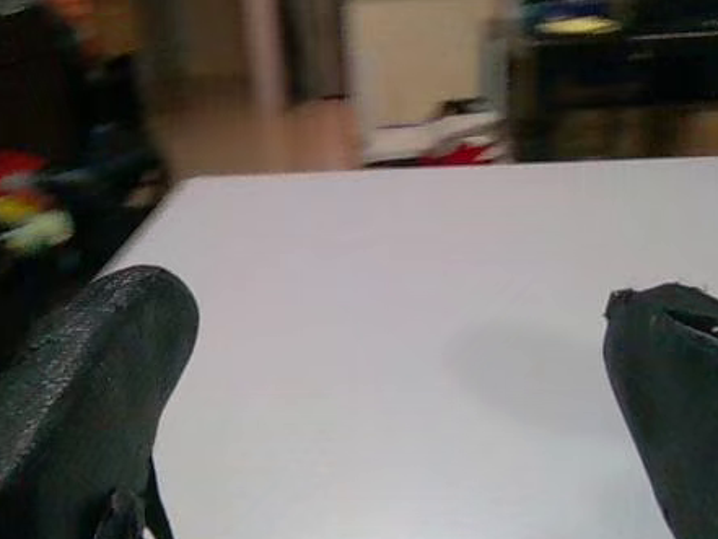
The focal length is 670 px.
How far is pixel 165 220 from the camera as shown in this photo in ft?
2.194

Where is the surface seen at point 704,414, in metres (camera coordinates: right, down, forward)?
(0.040, 0.017, 0.079)

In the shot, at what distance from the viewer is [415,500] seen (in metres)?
0.316

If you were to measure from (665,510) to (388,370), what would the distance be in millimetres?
317

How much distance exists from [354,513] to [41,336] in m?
0.261

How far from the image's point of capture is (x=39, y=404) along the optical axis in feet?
0.207

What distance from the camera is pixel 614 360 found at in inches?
4.00

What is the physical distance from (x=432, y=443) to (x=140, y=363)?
0.285 m

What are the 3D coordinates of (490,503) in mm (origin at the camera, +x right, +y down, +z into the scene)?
(60, 107, 310)

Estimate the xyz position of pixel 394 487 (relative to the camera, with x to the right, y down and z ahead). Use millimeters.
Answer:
(17, 105, 323)

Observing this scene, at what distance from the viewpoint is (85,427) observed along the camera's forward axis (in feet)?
0.218

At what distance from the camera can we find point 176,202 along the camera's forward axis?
717 millimetres

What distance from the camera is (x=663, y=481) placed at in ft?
0.290

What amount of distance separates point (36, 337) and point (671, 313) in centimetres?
7.7

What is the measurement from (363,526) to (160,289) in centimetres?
24.2

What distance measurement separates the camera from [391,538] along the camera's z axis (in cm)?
29.8

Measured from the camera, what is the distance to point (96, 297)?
0.275ft

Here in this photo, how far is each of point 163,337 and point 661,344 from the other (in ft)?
0.215
